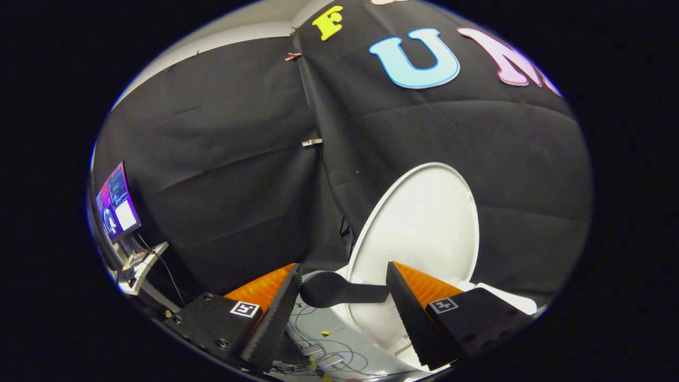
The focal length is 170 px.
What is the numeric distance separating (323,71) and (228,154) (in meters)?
0.70

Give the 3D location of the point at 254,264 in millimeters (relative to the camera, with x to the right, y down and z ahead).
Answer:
(-541, 458, 874)

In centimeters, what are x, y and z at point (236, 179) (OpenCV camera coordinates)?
(-50.7, -10.2, 70.0)

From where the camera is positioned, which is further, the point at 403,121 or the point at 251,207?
the point at 251,207

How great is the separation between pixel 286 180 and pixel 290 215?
227 millimetres

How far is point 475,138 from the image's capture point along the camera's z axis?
0.39 meters

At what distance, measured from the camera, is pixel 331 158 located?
908 millimetres

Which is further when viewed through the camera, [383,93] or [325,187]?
[325,187]

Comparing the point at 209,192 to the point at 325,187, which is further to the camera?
the point at 325,187

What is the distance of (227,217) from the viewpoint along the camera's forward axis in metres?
0.72

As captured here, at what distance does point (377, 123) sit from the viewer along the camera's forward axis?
2.200 ft

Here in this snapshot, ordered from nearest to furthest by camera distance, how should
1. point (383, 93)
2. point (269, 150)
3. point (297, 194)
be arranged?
point (383, 93), point (269, 150), point (297, 194)

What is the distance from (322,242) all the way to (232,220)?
0.61 meters

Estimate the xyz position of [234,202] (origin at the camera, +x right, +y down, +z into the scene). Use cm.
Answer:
(-53.6, 2.5, 72.5)

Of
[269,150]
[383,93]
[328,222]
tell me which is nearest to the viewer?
[383,93]

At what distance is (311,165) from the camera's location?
91.3 cm

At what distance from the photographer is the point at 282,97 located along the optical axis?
0.69 m

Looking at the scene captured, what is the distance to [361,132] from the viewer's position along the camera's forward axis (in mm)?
772

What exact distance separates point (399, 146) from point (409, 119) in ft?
0.45

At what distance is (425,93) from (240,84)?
31.48 inches

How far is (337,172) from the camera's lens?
93.6 cm

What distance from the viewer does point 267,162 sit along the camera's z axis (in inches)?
30.26

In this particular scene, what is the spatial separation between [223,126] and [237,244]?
0.69 m
